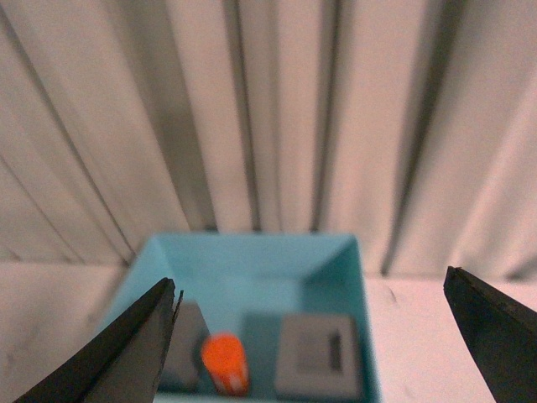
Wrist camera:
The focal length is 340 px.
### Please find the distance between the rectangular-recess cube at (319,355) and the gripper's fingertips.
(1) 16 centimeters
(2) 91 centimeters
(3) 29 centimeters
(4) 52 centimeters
(3)

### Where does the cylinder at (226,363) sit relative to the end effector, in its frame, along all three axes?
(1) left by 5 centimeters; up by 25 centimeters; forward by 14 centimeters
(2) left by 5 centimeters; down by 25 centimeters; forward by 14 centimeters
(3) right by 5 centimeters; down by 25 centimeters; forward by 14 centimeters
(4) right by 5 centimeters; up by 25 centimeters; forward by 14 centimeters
(2)

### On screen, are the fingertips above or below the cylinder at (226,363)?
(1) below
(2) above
(2)

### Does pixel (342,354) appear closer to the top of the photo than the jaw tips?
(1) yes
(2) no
(2)

